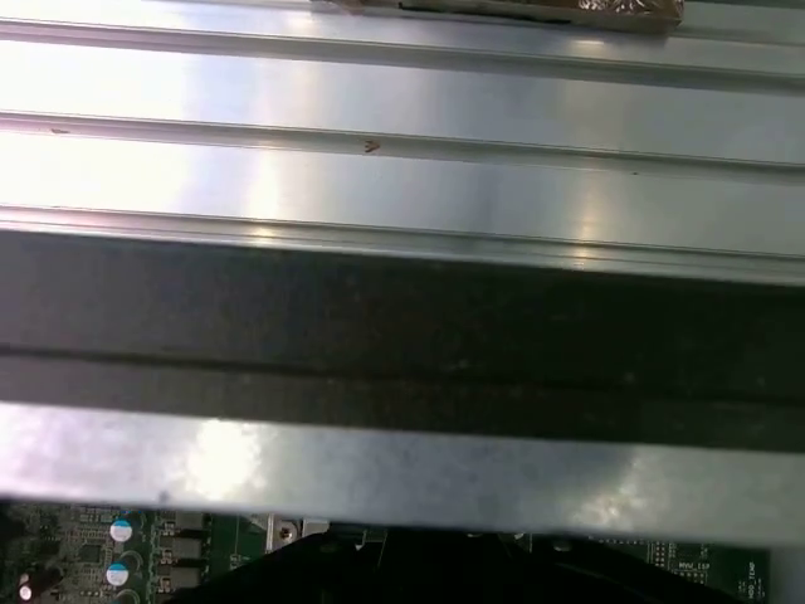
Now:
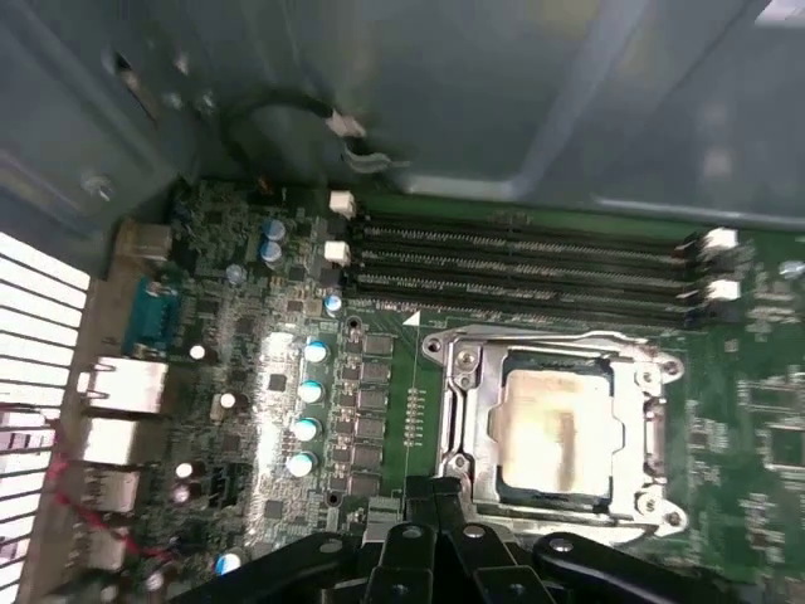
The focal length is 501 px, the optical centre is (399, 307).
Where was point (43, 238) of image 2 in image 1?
out of view
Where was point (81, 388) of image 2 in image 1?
out of view
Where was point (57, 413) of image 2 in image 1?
out of view
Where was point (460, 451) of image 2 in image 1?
out of view
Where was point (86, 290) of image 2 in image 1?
out of view
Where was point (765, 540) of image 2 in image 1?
out of view
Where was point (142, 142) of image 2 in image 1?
out of view
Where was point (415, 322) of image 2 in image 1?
hidden
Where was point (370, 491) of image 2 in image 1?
out of view
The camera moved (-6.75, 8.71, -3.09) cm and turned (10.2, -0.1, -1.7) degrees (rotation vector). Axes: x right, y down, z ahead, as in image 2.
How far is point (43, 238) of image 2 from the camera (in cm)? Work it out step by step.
Same point in image 1: out of view, so can't triangulate
Depth ≈ 13.9 cm
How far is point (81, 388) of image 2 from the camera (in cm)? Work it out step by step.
Same point in image 1: out of view, so can't triangulate
Depth ≈ 16.0 cm
